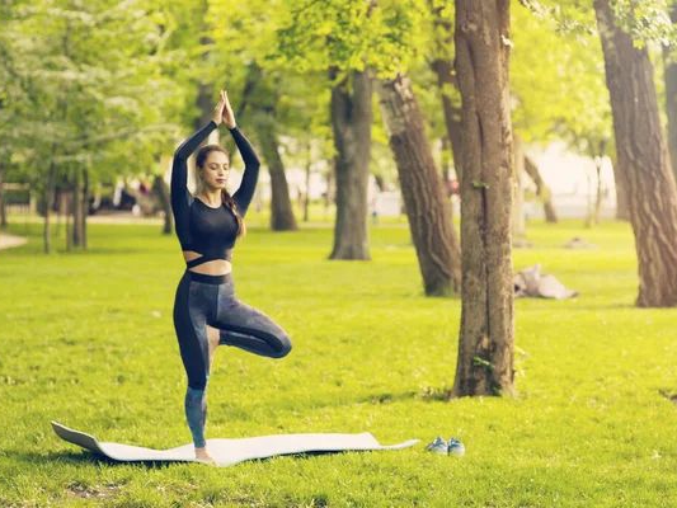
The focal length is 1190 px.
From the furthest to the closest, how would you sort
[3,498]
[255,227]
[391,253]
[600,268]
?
[255,227], [391,253], [600,268], [3,498]

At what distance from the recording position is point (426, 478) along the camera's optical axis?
7.91 m

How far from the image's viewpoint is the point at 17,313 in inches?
697

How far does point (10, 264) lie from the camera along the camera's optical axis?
27.5 m

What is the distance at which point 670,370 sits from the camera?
1292cm

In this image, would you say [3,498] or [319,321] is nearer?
[3,498]

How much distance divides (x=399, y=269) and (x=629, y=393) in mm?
16261

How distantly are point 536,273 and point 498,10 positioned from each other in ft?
35.9

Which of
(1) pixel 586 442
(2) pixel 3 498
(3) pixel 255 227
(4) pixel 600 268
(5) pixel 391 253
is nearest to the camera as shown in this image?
(2) pixel 3 498

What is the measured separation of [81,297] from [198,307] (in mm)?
12910

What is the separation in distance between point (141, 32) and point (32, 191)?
640cm

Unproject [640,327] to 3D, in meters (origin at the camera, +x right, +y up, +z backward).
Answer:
(4.12, -1.00, -16.29)

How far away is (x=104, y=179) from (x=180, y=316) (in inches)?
1220

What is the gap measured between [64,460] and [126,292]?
1298 cm

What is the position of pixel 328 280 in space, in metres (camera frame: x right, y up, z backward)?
(-0.21, -0.54, -24.76)

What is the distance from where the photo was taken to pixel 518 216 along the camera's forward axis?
41.7 m

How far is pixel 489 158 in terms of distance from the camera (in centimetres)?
1078

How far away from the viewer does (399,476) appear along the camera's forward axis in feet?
26.1

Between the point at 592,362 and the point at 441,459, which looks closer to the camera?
the point at 441,459

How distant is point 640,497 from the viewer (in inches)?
298

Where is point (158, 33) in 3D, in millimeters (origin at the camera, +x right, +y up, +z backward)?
(-5671, 6929, -37445)

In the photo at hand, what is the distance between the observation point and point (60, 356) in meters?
13.9

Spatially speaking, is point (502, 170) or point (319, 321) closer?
point (502, 170)
